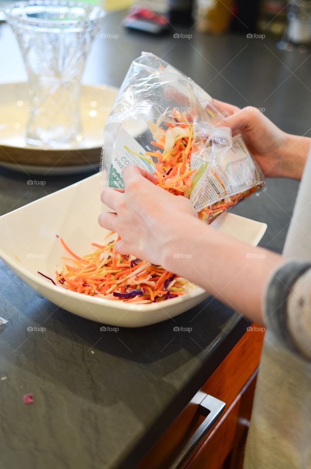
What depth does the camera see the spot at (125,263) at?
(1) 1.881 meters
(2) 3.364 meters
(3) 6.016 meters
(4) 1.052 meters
(4)
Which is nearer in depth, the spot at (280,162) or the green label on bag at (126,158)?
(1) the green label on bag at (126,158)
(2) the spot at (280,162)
(1)
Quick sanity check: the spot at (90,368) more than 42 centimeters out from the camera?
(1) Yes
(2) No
(1)
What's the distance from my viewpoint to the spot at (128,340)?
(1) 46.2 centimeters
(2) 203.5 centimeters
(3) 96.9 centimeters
(3)
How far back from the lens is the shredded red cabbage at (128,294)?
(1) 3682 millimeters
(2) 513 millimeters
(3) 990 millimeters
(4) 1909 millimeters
(3)
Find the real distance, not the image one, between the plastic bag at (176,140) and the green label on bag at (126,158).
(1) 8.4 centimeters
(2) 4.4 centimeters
(1)
